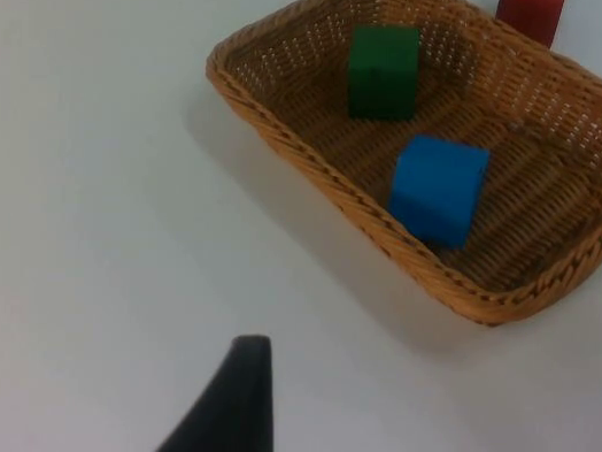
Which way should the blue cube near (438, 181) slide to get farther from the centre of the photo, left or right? Right.
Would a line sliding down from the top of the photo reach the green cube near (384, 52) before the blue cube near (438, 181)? Yes.
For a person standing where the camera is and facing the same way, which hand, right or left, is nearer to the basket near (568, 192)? Right.
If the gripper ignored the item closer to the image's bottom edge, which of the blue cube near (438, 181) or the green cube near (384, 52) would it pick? The green cube.
